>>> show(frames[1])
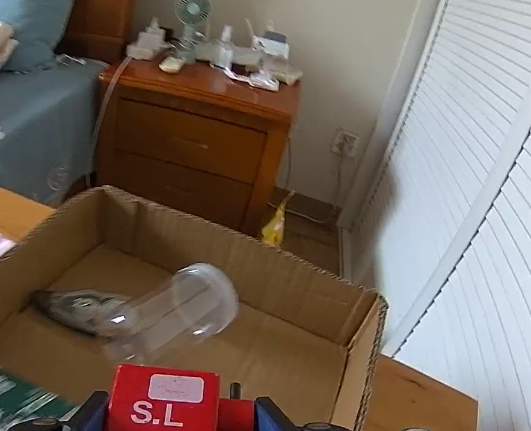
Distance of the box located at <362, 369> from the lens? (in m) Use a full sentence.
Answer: The box located at <362, 369> appears at a camera distance of 0.280 m.
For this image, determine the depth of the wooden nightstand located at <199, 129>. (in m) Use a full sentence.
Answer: The camera depth at the wooden nightstand located at <199, 129> is 1.076 m.
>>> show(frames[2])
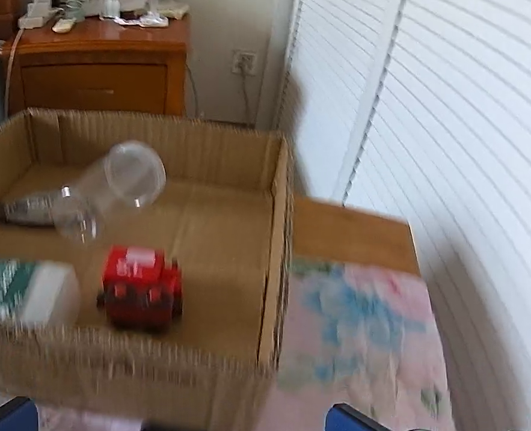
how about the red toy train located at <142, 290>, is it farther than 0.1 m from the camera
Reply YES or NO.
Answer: YES
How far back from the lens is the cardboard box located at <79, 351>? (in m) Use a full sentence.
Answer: The cardboard box located at <79, 351> is at a depth of 0.191 m.
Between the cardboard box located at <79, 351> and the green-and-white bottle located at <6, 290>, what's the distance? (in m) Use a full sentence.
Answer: Measured in 3D, the distance from the cardboard box located at <79, 351> to the green-and-white bottle located at <6, 290> is 0.076 m.
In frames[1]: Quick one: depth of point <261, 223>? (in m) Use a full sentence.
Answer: Relative to the camera, point <261, 223> sits at a depth of 1.208 m.
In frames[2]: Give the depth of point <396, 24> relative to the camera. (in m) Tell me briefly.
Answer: From the lens, point <396, 24> is about 0.649 m away.
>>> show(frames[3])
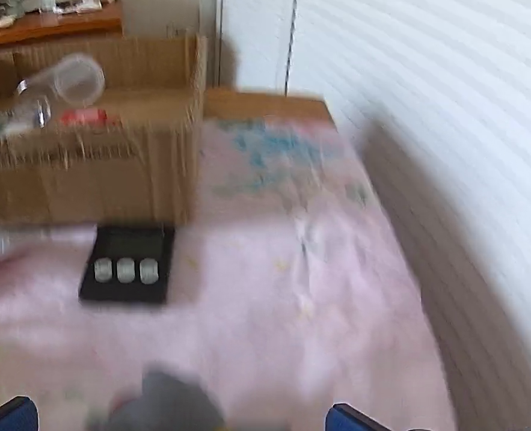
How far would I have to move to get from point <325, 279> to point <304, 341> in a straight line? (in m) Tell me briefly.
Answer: Point <325, 279> and point <304, 341> sit about 0.051 m from each other.
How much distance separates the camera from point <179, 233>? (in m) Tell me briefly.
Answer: Point <179, 233> sits 0.302 m from the camera.
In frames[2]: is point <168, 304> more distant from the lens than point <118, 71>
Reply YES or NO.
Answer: NO
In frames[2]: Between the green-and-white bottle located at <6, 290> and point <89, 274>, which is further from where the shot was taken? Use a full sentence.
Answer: Measured from the camera, the farther of point <89, 274> and the green-and-white bottle located at <6, 290> is point <89, 274>.
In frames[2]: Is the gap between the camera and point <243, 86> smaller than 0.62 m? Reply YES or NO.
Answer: NO
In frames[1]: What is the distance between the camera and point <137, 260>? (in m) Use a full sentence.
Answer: From where the picture was taken, point <137, 260> is about 0.383 m away.
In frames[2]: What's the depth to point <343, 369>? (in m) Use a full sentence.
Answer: The estimated depth of point <343, 369> from the camera is 0.293 m.
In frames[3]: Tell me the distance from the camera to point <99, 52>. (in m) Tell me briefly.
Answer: The depth of point <99, 52> is 0.447 m.
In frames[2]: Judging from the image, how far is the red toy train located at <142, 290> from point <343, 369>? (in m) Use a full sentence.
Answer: distance from the red toy train located at <142, 290> to point <343, 369> is roughly 0.147 m
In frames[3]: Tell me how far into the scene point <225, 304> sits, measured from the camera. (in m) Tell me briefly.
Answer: The distance from the camera to point <225, 304> is 0.255 m.
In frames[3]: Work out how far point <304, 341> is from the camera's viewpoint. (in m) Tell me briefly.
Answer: The distance from the camera to point <304, 341> is 0.238 m.
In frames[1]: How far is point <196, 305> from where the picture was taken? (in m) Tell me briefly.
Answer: The distance between the lens and point <196, 305> is 0.299 m.
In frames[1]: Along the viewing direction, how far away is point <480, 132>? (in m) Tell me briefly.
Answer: Point <480, 132> has a depth from the camera of 0.761 m.
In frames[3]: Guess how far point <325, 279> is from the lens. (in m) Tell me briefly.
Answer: Measured from the camera, point <325, 279> is 0.277 m away.
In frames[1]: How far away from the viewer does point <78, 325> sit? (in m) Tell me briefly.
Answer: Point <78, 325> is at a depth of 0.294 m.
